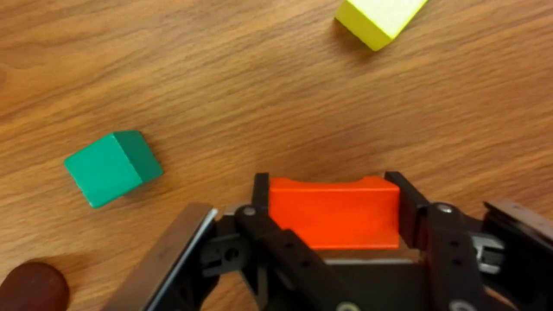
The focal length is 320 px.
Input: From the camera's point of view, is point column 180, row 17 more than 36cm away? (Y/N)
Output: N
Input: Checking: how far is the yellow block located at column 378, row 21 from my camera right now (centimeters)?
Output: I'd estimate 14.0cm.
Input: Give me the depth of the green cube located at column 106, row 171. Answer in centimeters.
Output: 15.1cm, roughly.
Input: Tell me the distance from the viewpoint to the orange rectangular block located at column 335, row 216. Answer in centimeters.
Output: About 14.3cm.
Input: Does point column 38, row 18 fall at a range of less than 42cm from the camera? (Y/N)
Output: Y
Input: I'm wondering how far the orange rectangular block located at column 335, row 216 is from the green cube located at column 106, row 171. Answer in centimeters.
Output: approx 10.9cm
